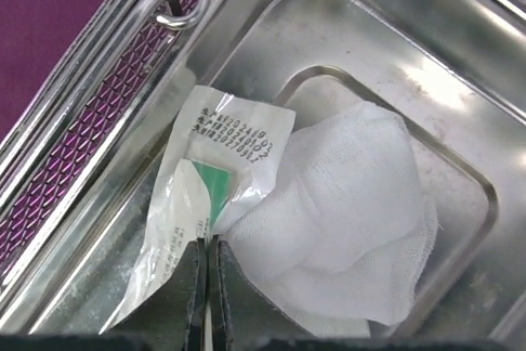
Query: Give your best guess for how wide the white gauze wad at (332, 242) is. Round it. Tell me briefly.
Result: My estimate is 0.06 metres.
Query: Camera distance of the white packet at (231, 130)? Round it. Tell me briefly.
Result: 0.16 metres from the camera.
